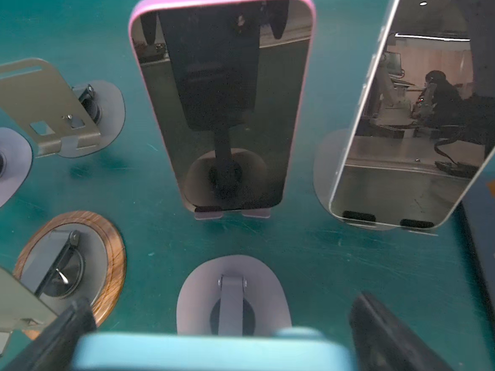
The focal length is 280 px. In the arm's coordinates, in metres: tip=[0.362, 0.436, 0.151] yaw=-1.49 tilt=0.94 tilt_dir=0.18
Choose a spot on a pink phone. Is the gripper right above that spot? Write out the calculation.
Pink phone: at (221, 46)
Going straight down, the gripper lands at: (235, 304)
Gap right in the image ≈ 0.006 m, ignoring height (the point only appears left of the landing spot because of the viewpoint)
Gap up in the image ≈ 0.088 m
Image right, in the arm's axes = (cos(yaw), sin(yaw)) = (cos(-1.49), sin(-1.49)) = (0.081, -0.997)
Image up, in the arm's axes = (-sin(yaw), cos(yaw)) = (0.997, 0.081)
Move = gap right × image right + gap up × image up = 0.006 × (0.081, -0.997) + 0.088 × (0.997, 0.081) = (0.088, 0.001) m
Target = tip + move = (0.362, 0.436) + (0.088, 0.001) = (0.450, 0.437) m
Distance to move = √(0.088² + 0.001²) = 0.088 m
Lined up (within 0.02 m)? 0.088 ≥ 0.02, so no
